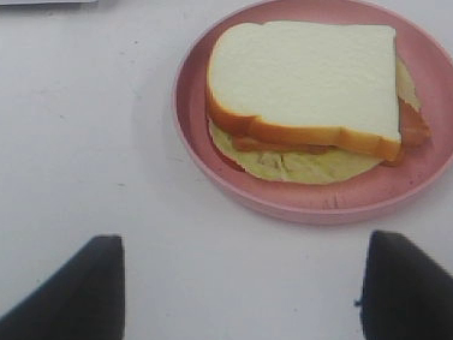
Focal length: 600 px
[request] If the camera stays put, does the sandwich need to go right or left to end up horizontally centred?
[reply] left
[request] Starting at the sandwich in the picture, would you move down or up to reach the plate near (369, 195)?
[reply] down
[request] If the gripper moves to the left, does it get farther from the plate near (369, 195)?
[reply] yes
